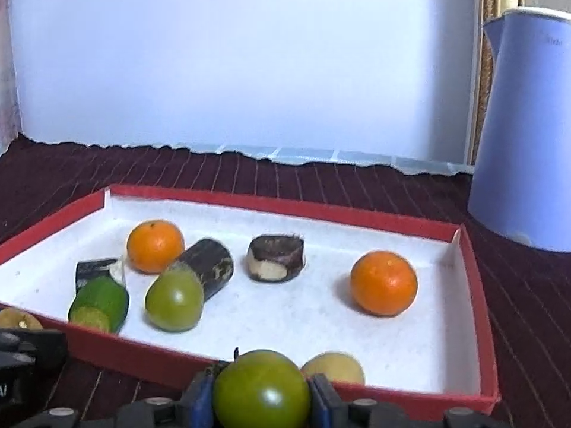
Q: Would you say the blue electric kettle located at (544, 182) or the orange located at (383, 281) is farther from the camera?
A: The blue electric kettle, by depth.
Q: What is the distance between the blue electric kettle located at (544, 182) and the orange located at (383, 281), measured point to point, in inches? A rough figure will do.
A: Roughly 9 inches in a straight line.
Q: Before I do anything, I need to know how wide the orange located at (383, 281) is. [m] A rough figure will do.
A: About 0.04 metres.
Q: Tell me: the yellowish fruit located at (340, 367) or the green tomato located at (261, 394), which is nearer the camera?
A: It's the green tomato.
